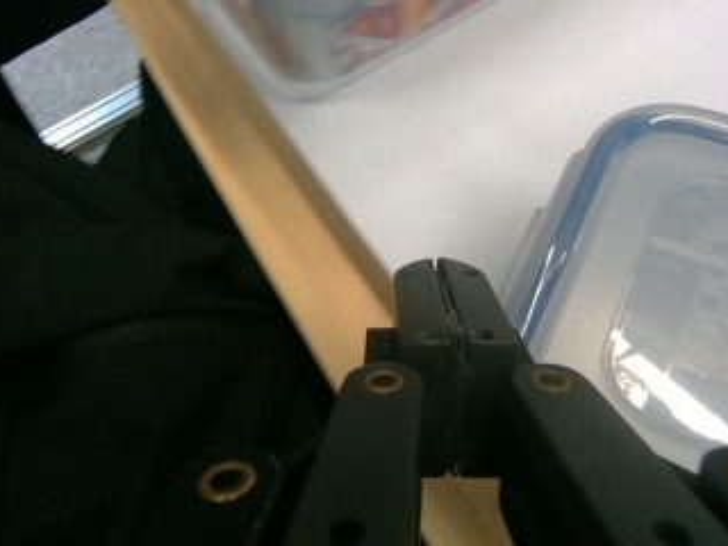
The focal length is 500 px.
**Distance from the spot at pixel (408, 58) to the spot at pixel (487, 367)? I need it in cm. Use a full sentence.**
Between the spot at pixel (487, 367) and the spot at pixel (408, 58), the distance is 16.5cm.

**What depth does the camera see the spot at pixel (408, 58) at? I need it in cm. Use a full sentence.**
The spot at pixel (408, 58) lies at roughly 20.5cm from the camera.

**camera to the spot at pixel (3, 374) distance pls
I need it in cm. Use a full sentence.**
The spot at pixel (3, 374) appears at a camera distance of 16.6cm.

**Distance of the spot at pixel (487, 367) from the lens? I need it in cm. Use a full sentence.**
Measured from the camera, the spot at pixel (487, 367) is 7.7cm away.

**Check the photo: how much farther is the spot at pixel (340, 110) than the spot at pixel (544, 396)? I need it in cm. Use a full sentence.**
Behind the spot at pixel (544, 396), at a greater camera distance, sits the spot at pixel (340, 110), by 13.3cm.

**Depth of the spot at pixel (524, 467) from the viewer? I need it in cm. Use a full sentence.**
The spot at pixel (524, 467) has a depth from the camera of 6.4cm.

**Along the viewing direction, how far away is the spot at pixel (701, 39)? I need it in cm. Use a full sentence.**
The distance from the camera to the spot at pixel (701, 39) is 18.3cm.

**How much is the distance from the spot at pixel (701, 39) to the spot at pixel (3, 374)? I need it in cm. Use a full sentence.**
The real-world distance between the spot at pixel (701, 39) and the spot at pixel (3, 374) is approximately 27.7cm.

